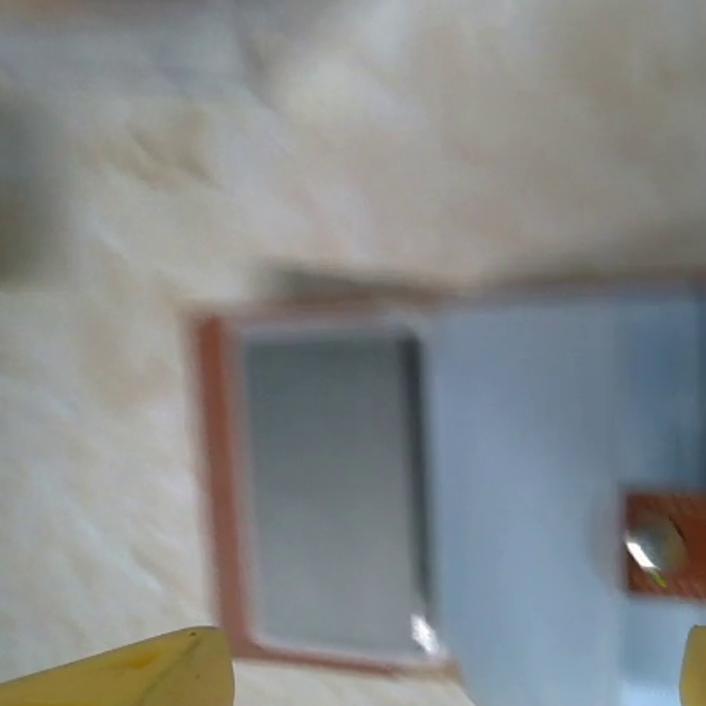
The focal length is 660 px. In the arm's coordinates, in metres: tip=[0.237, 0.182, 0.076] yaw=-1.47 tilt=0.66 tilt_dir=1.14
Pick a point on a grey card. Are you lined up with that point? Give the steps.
Grey card: at (332, 490)
Spot straight below the gripper: (614, 538)
Error right in the picture: about -0.077 m
Error up in the picture: about 0.002 m
Picture right, in the arm's axes = (cos(yaw), sin(yaw)) = (cos(-1.47), sin(-1.47)) = (0.101, -0.995)
Picture up, in the arm's axes = (-sin(yaw), cos(yaw)) = (0.995, 0.101)
Move = error right * picture right + error up * picture up = -0.077 * (0.101, -0.995) + 0.002 * (0.995, 0.101) = (-0.006, 0.077) m
Target = tip + move = (0.237, 0.182) + (-0.006, 0.077) = (0.231, 0.259) m
Distance to move = sqrt((-0.006)^2 + 0.077^2) = 0.077 m
Lined up (within 0.02 m)? 0.077 >= 0.02, so no
